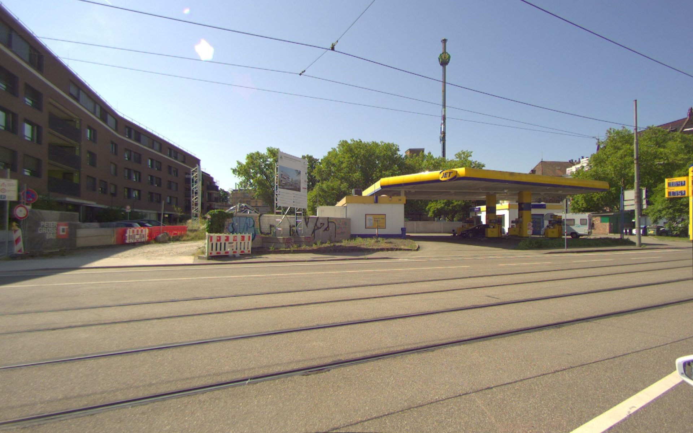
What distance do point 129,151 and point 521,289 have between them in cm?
6347

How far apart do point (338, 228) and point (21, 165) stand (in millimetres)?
27107

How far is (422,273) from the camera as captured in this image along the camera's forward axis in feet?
34.4

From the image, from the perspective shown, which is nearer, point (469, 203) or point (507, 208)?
point (507, 208)

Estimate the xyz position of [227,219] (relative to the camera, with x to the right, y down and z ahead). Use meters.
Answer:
(-6.37, 0.04, 18.60)

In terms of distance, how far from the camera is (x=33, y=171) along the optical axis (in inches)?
1265

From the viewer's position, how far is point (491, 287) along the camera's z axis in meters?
8.34

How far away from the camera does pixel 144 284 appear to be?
8547 mm

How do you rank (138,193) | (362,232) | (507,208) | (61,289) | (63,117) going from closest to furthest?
(61,289) → (362,232) → (63,117) → (507,208) → (138,193)

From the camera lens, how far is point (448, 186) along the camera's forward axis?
1378 inches

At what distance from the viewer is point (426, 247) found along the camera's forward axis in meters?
22.3

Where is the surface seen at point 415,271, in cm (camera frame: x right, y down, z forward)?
(205, 156, 1106)

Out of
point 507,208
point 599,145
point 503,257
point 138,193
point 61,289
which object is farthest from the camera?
point 599,145

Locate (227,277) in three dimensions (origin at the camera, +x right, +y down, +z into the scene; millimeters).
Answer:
(-3304, 1521, 9651)

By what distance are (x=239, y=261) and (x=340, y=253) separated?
5.16 m

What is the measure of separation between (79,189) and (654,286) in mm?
50070

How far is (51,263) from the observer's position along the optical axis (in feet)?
42.5

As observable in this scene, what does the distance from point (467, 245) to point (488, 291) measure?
1773 centimetres

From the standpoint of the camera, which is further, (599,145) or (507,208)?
(599,145)

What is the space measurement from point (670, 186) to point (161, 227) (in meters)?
51.9

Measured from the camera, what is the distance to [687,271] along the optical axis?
11355 mm

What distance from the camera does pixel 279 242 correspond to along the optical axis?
65.0 ft
